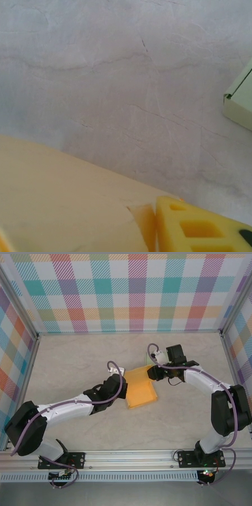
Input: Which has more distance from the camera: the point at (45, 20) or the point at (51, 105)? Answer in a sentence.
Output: Checking the point at (51, 105) against the point at (45, 20), the farther from the camera turns out to be the point at (45, 20).
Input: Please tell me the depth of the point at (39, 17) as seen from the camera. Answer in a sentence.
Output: The camera depth at the point at (39, 17) is 33.4 cm.
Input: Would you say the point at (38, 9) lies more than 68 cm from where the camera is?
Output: No.
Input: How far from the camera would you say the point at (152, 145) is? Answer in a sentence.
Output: The range from the camera to the point at (152, 145) is 21.7 cm.
